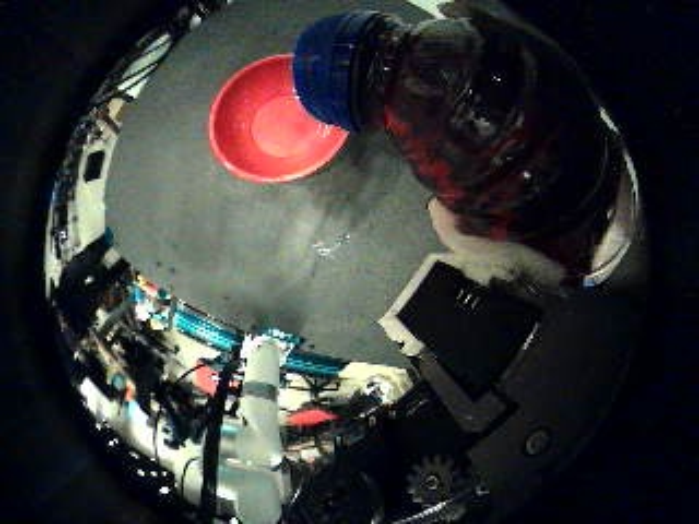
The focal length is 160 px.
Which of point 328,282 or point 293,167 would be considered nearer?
point 293,167

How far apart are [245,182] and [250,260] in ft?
0.41

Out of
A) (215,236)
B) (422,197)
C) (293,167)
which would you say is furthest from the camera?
(422,197)

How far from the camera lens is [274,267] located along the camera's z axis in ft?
0.86

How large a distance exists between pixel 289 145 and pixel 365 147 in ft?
0.36

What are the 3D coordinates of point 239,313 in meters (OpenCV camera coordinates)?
(-0.207, 0.106, 0.279)

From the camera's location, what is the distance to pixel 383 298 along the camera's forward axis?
32.1 cm

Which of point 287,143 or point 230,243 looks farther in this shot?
point 230,243

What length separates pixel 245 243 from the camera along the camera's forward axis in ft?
0.78

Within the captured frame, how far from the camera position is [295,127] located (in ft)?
0.61

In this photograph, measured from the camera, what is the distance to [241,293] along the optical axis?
0.27 m

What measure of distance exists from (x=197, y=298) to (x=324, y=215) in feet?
0.97

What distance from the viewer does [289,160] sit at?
18.9cm

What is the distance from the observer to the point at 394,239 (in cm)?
28.1

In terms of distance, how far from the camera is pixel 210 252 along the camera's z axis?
0.756 feet

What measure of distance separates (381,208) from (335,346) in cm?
30.1

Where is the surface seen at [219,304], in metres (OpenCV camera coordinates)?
(-0.244, 0.089, 0.266)

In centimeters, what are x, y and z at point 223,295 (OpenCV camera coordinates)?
(-22.6, 6.9, 26.1)

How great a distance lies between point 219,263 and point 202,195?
11.5 centimetres

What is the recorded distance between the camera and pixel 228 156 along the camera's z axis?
0.474ft

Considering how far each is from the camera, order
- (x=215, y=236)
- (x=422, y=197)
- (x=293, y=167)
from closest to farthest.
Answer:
(x=293, y=167), (x=215, y=236), (x=422, y=197)

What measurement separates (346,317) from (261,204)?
25.5 centimetres

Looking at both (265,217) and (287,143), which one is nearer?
(287,143)
